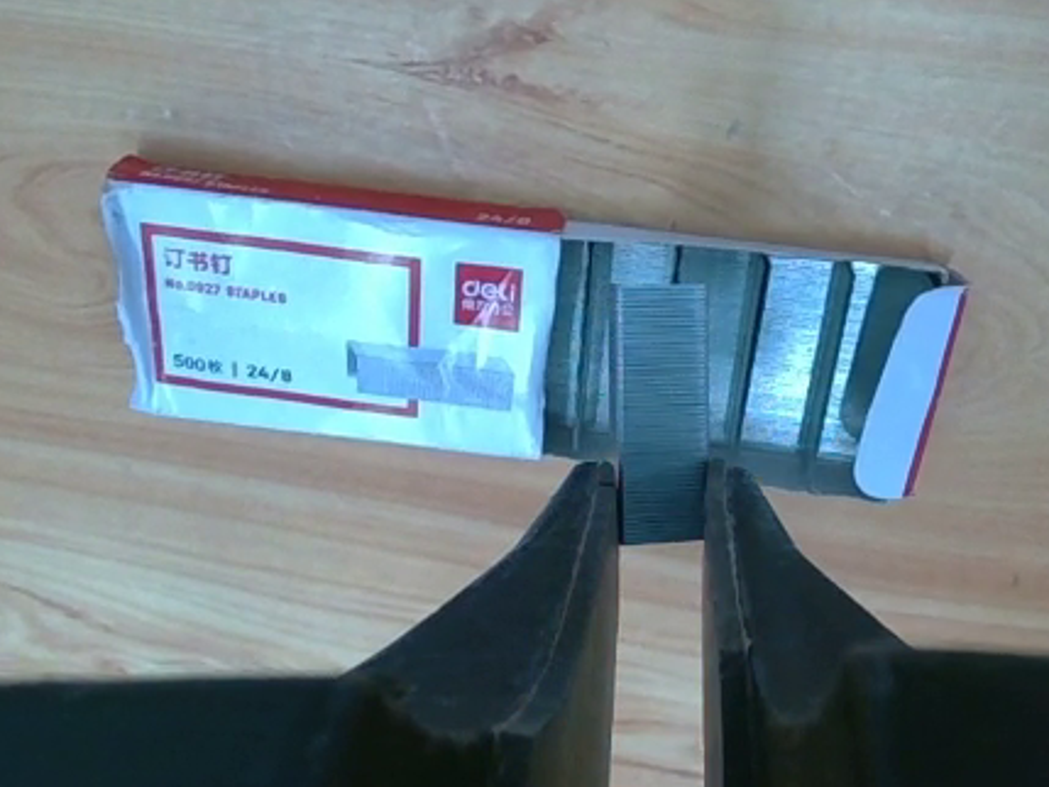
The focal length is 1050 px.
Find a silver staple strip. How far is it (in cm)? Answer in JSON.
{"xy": [661, 311], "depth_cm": 14.3}
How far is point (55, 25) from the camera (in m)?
0.154
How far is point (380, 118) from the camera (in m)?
0.158
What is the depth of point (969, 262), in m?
0.164
